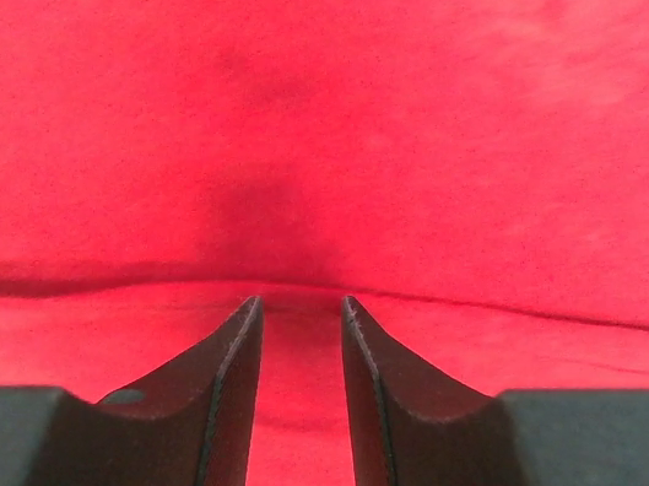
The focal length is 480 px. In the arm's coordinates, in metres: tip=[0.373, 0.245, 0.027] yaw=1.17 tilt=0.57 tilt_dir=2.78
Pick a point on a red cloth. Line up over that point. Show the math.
Red cloth: pixel (415, 124)
Spot straight below the gripper: (301, 295)
Offset right in the picture ≈ 0.033 m
Offset up in the picture ≈ 0.054 m
Picture right, in the arm's axes = (cos(yaw), sin(yaw)) = (cos(1.17), sin(1.17)) = (0.390, 0.921)
Picture up, in the arm's axes = (-sin(yaw), cos(yaw)) = (-0.921, 0.390)
Move = offset right · picture right + offset up · picture up = 0.033 · (0.390, 0.921) + 0.054 · (-0.921, 0.390) = (-0.037, 0.051) m
Goal = tip + move = (0.373, 0.245) + (-0.037, 0.051) = (0.336, 0.296) m
Distance to move = √((-0.037)² + 0.051²) = 0.063 m
Lined up to begin with (within 0.02 m)? 0.063 ≥ 0.02, so no
